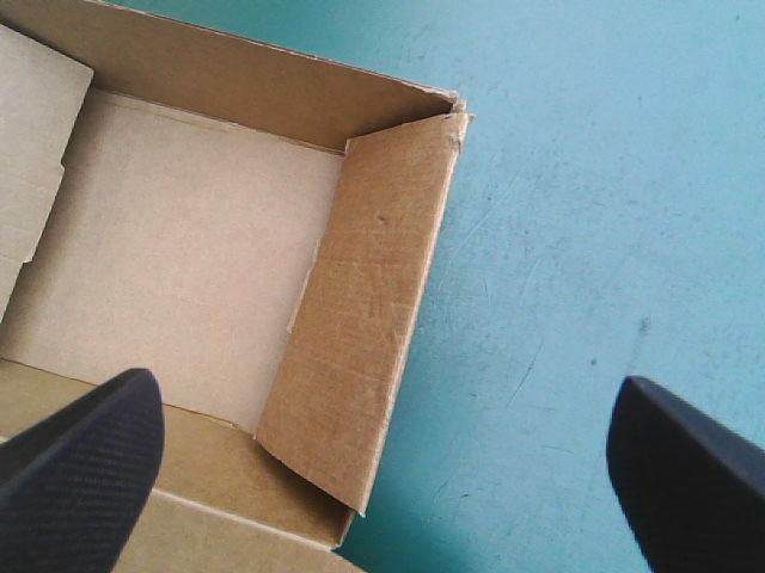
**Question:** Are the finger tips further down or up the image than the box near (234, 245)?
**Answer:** down

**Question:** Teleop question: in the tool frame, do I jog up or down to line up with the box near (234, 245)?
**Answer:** down

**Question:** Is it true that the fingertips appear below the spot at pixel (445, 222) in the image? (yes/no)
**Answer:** yes

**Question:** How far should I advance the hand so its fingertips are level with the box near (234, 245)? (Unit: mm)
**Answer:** 230

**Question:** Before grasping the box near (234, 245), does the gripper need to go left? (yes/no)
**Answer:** yes

